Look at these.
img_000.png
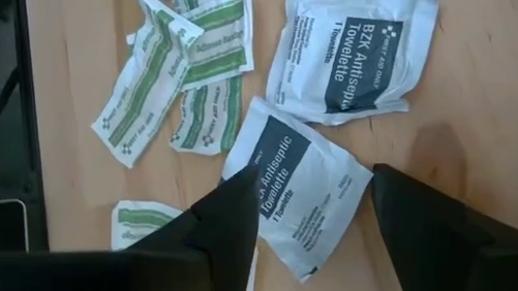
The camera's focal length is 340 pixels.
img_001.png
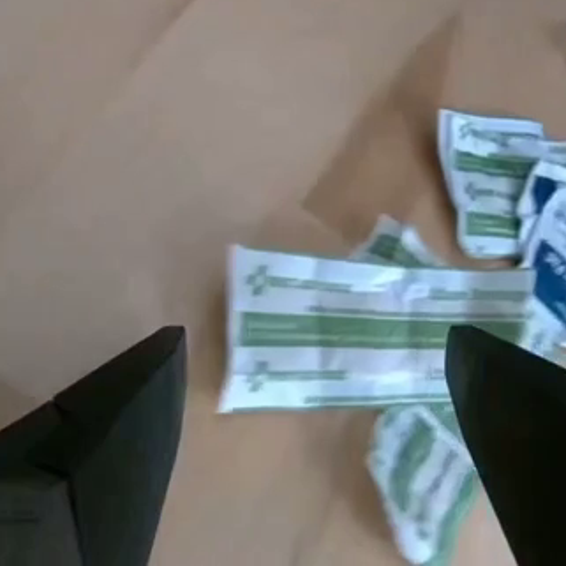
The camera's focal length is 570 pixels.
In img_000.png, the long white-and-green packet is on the left.
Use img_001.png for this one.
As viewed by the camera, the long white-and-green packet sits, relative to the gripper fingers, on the right.
